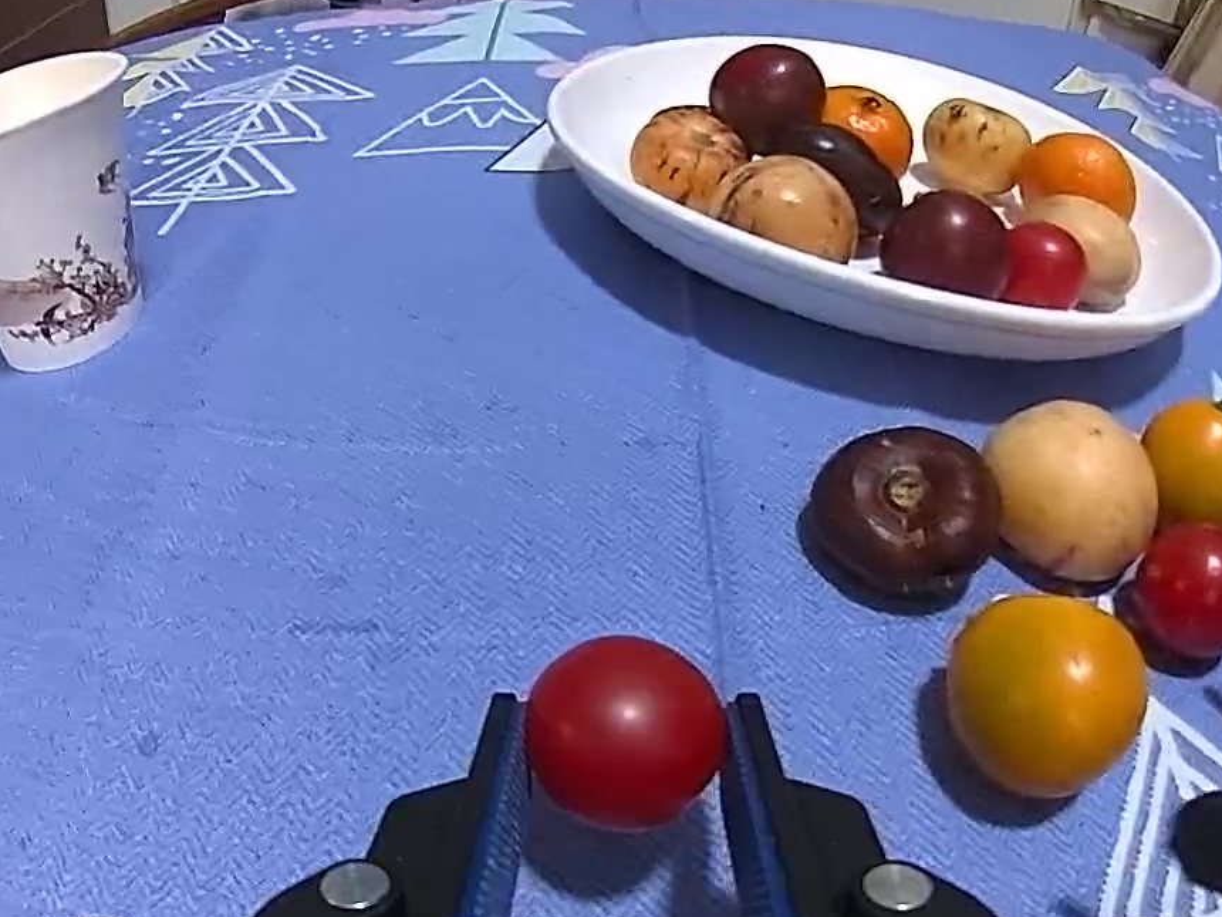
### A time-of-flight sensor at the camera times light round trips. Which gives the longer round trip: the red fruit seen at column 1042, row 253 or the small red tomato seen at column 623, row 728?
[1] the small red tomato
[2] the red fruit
[2] the red fruit

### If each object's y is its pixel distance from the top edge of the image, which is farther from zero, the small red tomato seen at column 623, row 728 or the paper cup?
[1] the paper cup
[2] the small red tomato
[2] the small red tomato

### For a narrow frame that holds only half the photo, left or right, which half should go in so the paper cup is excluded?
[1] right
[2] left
[1] right

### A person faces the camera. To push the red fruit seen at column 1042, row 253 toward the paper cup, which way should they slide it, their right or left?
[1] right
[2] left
[1] right

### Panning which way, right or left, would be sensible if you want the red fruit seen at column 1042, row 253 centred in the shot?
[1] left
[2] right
[2] right

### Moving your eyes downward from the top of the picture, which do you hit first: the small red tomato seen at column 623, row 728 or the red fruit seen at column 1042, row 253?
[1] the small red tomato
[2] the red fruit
[2] the red fruit

